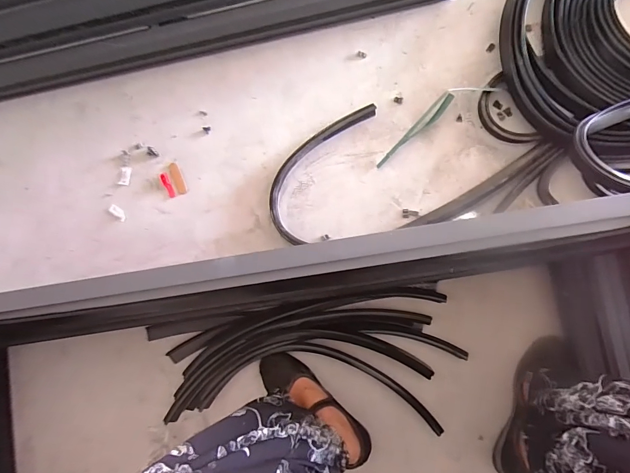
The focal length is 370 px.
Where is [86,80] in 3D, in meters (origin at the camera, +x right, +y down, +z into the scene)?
(-0.510, -0.348, 0.848)

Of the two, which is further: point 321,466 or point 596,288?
point 596,288

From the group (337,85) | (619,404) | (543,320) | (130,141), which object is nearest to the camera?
(619,404)

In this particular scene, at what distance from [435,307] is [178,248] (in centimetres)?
53.3

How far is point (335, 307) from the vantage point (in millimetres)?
698

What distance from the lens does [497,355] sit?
67.1 cm

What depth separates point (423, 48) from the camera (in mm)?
742

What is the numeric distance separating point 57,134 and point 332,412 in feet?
2.660

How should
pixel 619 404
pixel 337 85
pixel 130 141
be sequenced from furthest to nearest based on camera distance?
pixel 130 141 > pixel 337 85 > pixel 619 404

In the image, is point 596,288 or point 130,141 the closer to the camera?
point 596,288

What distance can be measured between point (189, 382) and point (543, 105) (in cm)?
83.7

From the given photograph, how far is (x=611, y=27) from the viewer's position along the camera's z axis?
0.644 metres

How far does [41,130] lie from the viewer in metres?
0.829

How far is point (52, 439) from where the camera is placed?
29.91 inches

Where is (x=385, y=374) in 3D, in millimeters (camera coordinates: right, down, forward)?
(135, 265, 689)

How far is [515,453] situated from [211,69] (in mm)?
928

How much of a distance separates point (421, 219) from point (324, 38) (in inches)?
16.96

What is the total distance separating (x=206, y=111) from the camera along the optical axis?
80.1 cm

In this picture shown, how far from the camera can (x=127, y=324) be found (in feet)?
1.862

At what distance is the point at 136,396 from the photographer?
2.606 feet

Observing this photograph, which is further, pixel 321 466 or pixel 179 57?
pixel 179 57

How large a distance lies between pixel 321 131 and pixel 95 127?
1.701ft

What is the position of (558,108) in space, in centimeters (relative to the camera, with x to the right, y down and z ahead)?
(43.5, -22.9, 64.3)
